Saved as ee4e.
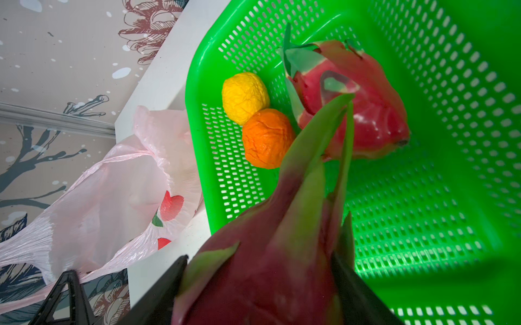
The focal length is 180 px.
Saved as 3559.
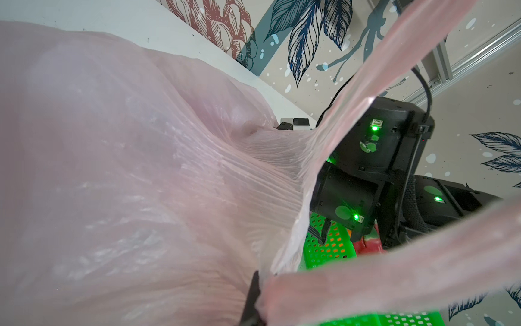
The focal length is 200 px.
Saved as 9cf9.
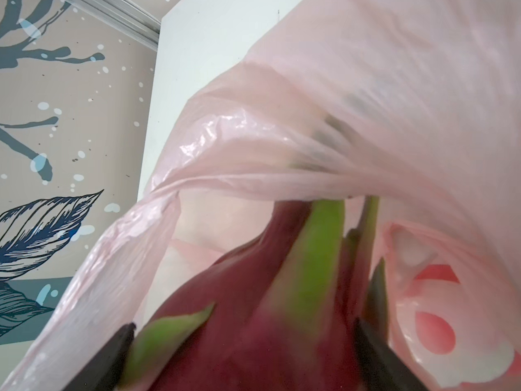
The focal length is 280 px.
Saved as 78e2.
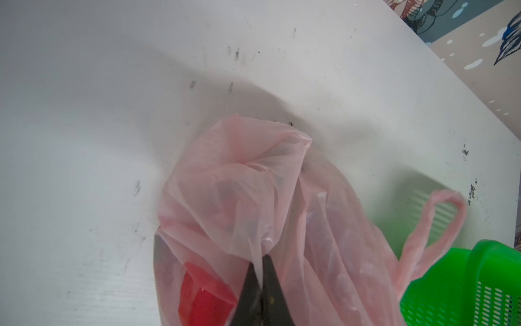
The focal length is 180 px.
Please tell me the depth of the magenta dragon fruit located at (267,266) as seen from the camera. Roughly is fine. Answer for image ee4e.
3 inches.
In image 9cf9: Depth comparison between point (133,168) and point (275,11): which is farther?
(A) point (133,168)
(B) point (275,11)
A
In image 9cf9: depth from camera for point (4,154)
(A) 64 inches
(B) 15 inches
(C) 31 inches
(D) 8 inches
B
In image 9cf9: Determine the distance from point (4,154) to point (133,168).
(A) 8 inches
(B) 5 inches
A
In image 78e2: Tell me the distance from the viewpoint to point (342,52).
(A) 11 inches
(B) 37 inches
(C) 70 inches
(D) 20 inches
A
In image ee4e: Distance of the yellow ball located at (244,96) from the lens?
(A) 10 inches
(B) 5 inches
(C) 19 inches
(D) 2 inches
A
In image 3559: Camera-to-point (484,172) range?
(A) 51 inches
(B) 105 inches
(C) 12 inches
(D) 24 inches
D
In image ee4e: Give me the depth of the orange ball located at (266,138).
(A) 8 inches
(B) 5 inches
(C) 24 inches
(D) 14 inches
A
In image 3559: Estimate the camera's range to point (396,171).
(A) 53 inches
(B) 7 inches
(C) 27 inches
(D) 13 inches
B
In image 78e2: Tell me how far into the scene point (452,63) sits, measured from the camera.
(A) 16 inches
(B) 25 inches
A
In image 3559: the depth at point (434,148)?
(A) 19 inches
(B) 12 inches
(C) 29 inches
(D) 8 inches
C
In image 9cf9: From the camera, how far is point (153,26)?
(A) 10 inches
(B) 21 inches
B
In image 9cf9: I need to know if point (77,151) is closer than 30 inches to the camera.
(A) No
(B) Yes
B
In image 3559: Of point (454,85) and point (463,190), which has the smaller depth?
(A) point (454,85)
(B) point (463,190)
B
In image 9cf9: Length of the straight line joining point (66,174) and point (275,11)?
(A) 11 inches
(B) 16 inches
B
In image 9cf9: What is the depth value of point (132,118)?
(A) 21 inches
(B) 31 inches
A
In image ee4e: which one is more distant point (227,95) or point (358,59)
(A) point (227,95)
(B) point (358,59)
A
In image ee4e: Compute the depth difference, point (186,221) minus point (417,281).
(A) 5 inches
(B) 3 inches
A
